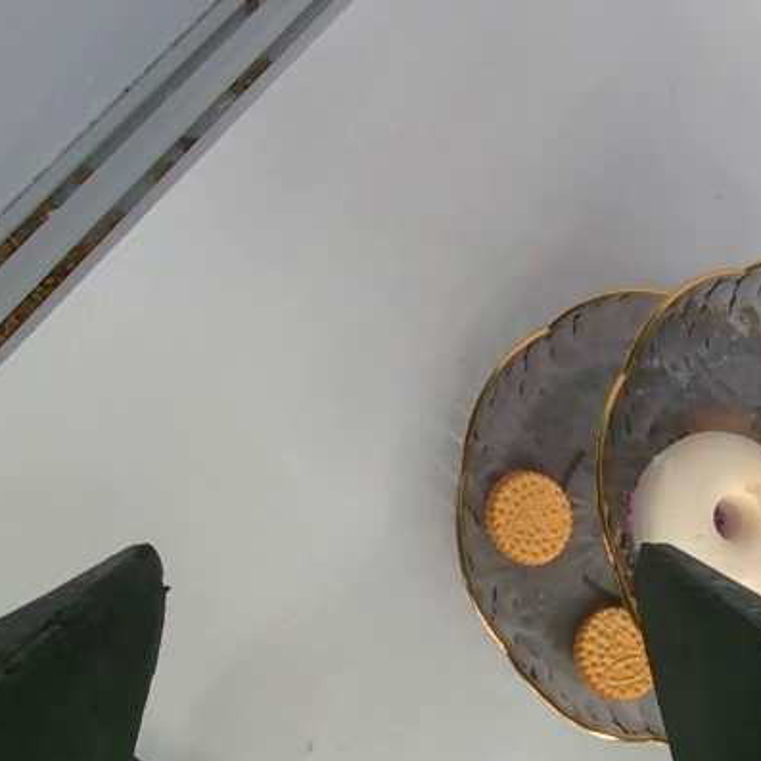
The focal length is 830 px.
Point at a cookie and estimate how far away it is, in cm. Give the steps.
Position in the image: (526, 512)
Edges: (520, 562), (538, 471)
Apparent size = sqrt((538 - 520)**2 + (562 - 471)**2) = 93 px
Real size ~ 4.8 cm
Distance = focal length * real size / apparent size = 830 * 4.8 / 93 = 42.8 cm
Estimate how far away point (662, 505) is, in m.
0.309
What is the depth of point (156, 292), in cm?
41.4
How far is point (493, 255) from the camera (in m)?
0.461
